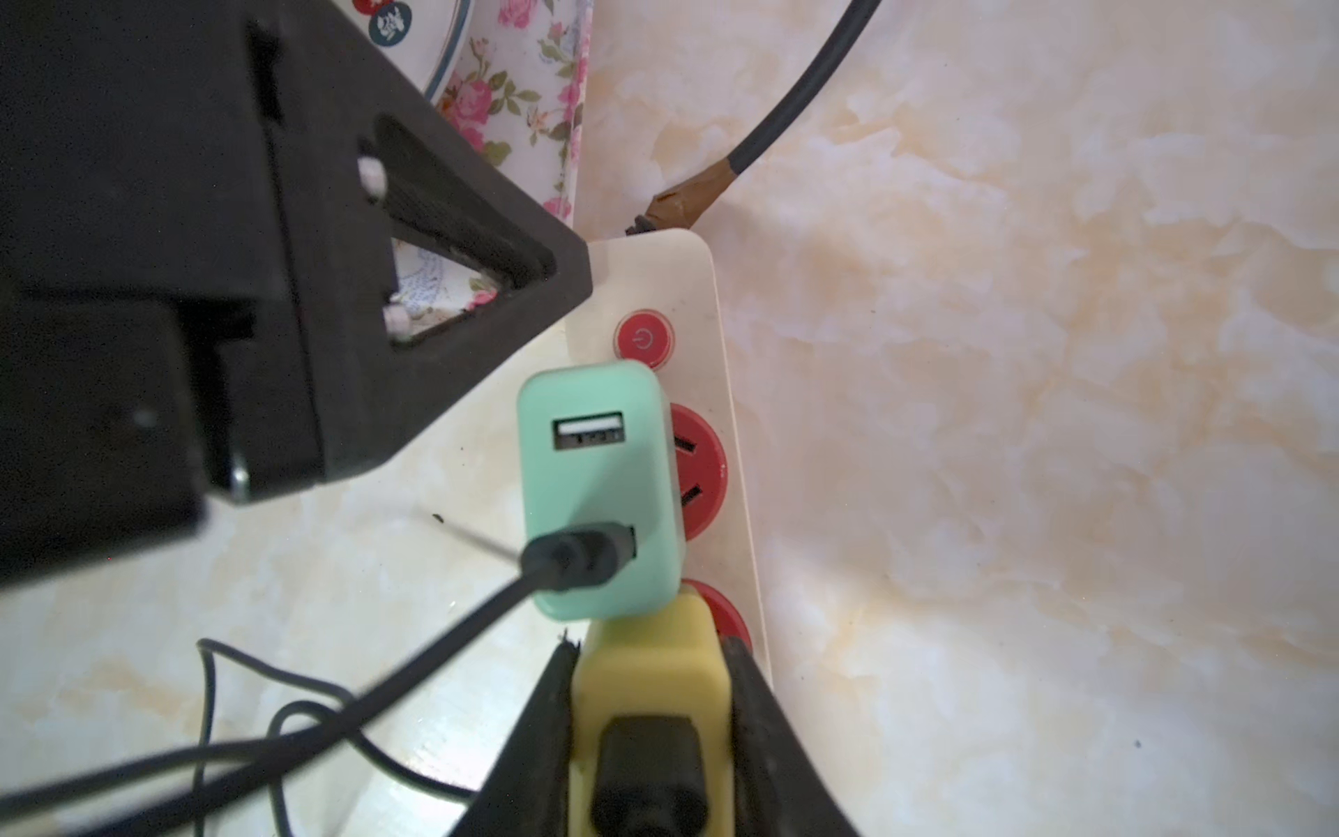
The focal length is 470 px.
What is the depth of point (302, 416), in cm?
6.3
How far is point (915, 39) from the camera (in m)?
0.172
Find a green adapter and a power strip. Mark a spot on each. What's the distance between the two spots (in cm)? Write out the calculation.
Green adapter: at (597, 437), depth ~ 8.4 cm
Power strip: at (648, 318), depth ~ 13.8 cm
Gap in the image plane ~ 3.0 cm
Depth gap = 13.8 - 8.4 = 5.4 cm
Straight-line distance = sqrt(gap in the image plane**2 + depth gap**2) = sqrt(3.0**2 + 5.4**2) = 6.2 cm
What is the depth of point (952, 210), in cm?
16.3
